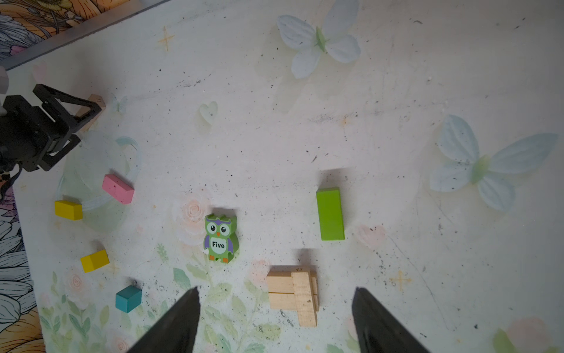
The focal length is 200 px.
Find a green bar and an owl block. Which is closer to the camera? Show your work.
Green bar: pixel (332, 227), depth ≈ 25.1 cm
Owl block: pixel (222, 241), depth ≈ 31.3 cm
Depths: 25.1 < 31.3
Answer: green bar
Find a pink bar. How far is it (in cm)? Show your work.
Position in the image: (114, 186)
Endpoints: (104, 178), (131, 199)
Apparent size = sqrt((131 - 104)^2 + (199 - 178)^2) = 34 px
True size ≈ 6.5 cm
Distance from the camera = focal length * true size / apparent size = 200 * 6.5 / 34 = 38.2 cm
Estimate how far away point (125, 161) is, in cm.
37.7
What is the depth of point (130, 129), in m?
0.365
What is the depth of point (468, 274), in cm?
24.0
